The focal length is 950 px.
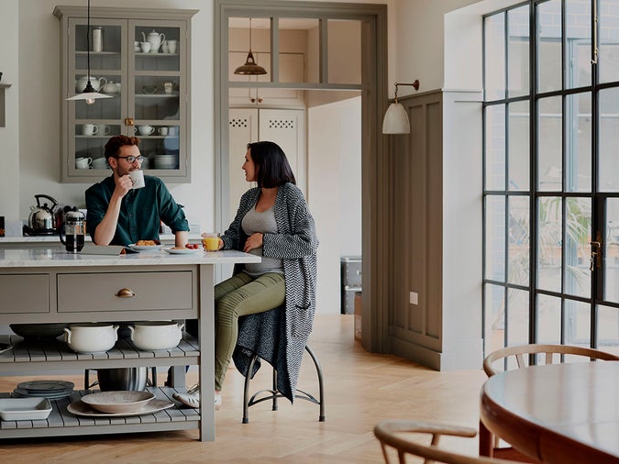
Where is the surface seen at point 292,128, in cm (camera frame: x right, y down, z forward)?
(-17, -106, 978)

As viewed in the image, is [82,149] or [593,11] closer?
[593,11]

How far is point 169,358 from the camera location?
4.47 meters

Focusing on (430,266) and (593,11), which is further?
(430,266)

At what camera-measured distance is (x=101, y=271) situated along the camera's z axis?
434 centimetres

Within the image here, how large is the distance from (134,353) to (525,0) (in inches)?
136

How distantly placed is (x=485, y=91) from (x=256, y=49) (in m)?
3.53

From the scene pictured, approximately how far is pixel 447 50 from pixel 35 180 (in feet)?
10.1

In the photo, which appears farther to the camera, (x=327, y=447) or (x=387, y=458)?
(x=327, y=447)

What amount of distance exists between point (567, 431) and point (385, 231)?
540 centimetres

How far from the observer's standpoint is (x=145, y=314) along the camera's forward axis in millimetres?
4422

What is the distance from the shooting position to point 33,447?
14.5 feet

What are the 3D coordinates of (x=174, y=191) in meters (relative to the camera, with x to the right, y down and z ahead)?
(-1.01, -0.30, 7.07)

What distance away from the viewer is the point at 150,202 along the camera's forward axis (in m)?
5.18

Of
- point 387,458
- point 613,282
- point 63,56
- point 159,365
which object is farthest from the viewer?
point 63,56

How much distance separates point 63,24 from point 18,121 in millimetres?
760

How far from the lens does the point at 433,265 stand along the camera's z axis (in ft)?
22.3

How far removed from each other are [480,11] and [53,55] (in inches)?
120

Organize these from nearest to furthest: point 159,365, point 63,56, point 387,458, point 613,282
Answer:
point 387,458, point 159,365, point 613,282, point 63,56

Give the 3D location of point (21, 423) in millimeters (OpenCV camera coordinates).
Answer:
(-1330, 883, 4366)

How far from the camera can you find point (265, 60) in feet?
32.1

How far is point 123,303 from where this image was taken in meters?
4.39

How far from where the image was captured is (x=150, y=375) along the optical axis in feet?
21.2
